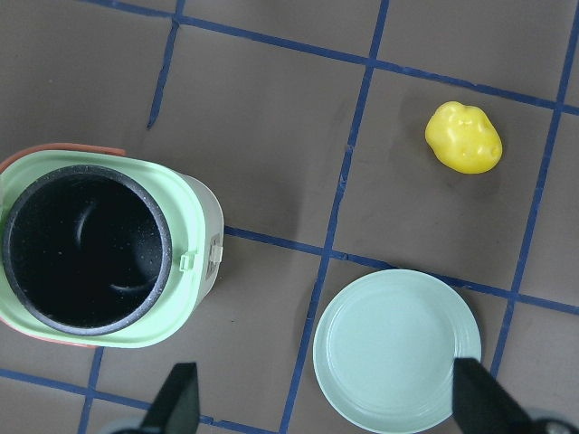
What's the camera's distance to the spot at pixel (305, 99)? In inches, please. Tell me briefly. About 20.3 inches from the camera.
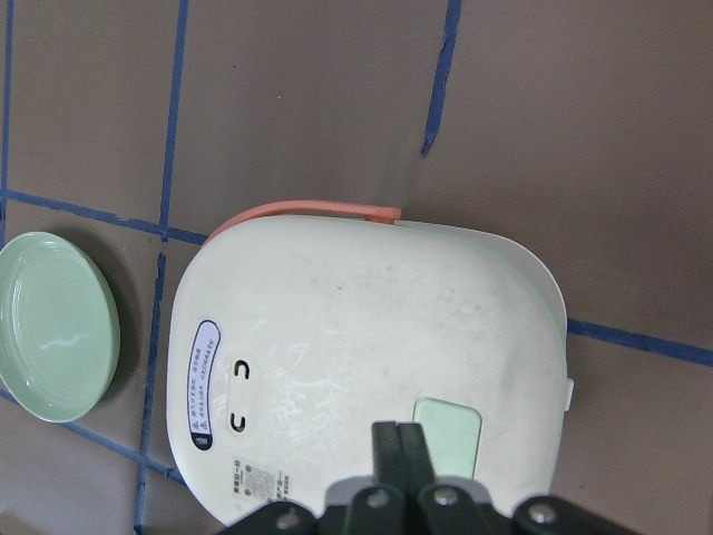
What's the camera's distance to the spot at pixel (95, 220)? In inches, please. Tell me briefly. About 20.5 inches from the camera.
